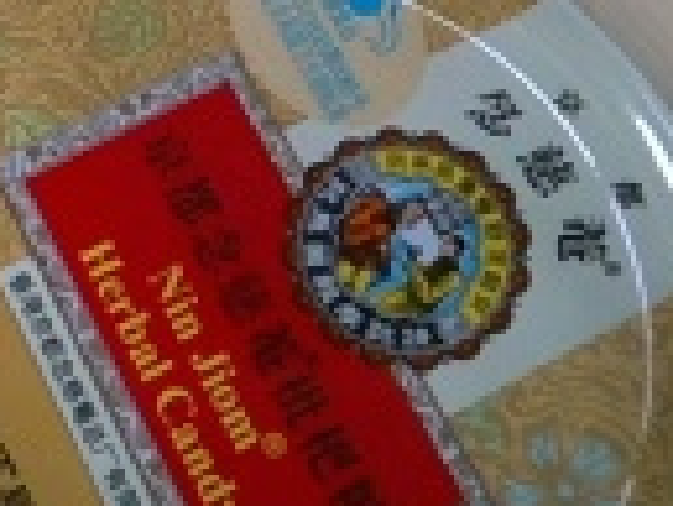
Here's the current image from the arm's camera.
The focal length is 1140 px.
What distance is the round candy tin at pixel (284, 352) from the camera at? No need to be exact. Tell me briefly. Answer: Depth: 7 cm.
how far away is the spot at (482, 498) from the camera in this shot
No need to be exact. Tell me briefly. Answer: Approximately 7 cm.
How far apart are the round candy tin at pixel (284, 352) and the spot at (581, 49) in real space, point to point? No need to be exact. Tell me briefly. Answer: Around 3 cm.
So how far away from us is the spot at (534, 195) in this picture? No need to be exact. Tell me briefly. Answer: Estimated at 8 cm.
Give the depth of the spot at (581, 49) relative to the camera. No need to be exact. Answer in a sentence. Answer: It's roughly 8 cm from the lens.
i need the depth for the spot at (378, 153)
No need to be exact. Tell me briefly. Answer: Maybe 8 cm.
